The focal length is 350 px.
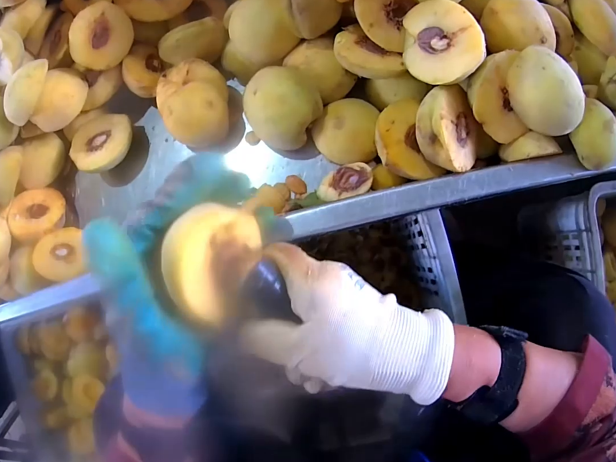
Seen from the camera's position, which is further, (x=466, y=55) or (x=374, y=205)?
(x=374, y=205)

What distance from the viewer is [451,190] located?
24.6cm

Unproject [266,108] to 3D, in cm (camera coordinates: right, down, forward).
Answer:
(-3.0, -9.7, 26.4)

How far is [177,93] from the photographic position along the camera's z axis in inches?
10.72

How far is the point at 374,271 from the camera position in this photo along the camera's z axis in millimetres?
627

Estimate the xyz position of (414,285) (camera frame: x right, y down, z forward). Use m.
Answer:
(0.188, 0.089, 0.593)

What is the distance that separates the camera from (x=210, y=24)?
27.3 centimetres

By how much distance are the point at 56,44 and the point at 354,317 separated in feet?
1.291

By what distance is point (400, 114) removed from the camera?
260 millimetres

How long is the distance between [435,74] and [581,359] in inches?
8.66

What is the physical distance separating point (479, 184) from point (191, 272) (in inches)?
8.38

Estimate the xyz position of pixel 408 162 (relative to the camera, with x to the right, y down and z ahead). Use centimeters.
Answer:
(7.7, -5.3, 25.7)

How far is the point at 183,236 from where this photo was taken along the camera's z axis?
171 mm

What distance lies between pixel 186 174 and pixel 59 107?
0.681 feet

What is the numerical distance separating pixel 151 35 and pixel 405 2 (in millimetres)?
241

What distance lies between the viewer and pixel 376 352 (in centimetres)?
17.3

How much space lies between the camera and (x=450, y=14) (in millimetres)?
197

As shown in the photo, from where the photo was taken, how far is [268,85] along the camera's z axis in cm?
26.3

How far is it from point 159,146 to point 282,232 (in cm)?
16.8
